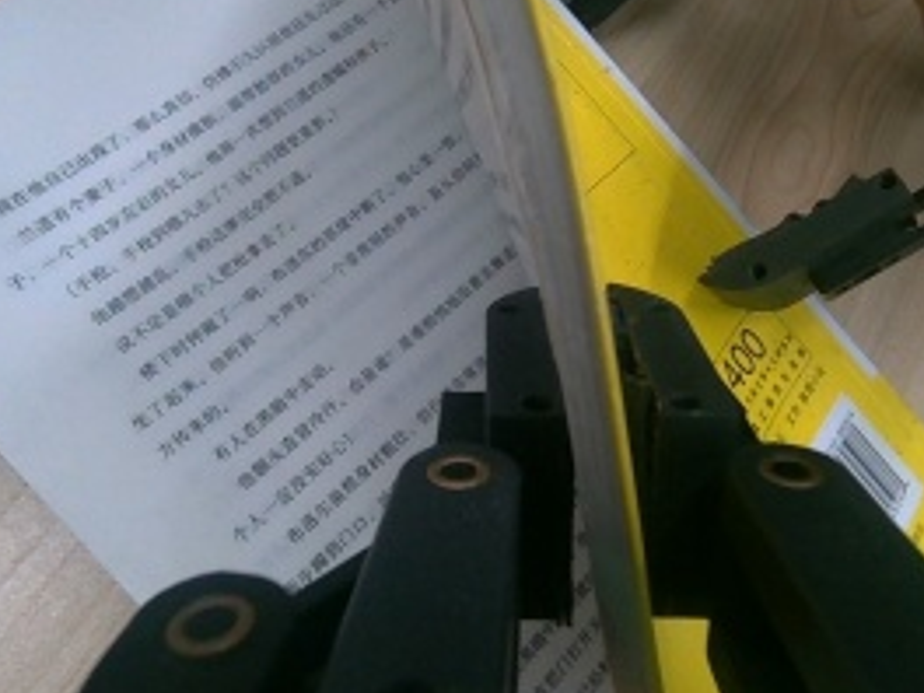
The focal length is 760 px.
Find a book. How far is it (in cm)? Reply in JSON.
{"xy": [159, 197], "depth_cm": 15.9}
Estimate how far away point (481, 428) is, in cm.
9.0
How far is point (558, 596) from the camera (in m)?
0.079
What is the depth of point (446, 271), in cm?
16.9
